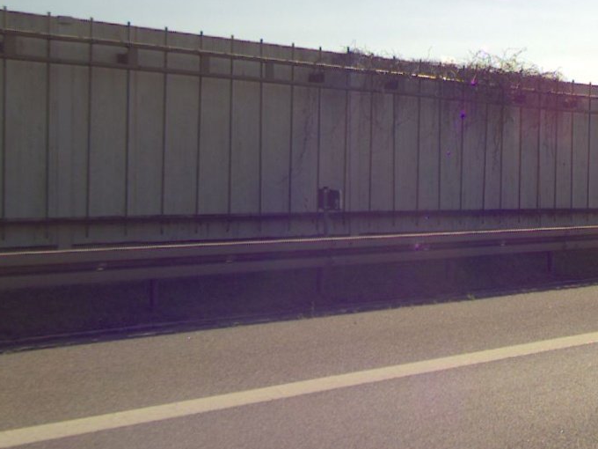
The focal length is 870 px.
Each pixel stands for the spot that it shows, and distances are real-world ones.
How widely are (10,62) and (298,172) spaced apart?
3835 mm

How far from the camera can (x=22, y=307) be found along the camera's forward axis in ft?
29.9

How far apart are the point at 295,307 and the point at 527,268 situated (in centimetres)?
424

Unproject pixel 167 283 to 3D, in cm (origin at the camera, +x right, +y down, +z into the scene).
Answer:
(-149, 65, 1063)

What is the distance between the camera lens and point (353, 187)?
40.9 feet

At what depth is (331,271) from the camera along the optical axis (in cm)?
1124

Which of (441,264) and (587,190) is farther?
(587,190)

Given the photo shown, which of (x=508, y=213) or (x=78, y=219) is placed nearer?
(x=78, y=219)

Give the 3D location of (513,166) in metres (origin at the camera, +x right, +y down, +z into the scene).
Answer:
(3.56, -0.92, 14.18)

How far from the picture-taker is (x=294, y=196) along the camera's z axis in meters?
12.0

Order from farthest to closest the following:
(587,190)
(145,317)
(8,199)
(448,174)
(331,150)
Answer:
(587,190) → (448,174) → (331,150) → (8,199) → (145,317)

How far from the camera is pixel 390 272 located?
454 inches

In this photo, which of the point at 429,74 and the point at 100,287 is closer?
the point at 100,287

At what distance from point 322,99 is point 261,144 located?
1.17 meters

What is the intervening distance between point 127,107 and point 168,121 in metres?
0.56

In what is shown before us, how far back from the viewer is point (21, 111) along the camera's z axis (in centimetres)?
1012

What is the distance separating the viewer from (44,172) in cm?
1026

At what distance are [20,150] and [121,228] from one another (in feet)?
4.60

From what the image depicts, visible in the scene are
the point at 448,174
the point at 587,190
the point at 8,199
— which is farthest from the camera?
the point at 587,190

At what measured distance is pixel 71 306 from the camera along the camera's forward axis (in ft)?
30.1

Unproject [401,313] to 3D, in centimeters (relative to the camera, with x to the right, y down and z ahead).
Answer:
(110, 91, 925)

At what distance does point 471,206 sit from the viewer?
13.7 m

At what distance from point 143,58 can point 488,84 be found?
216 inches
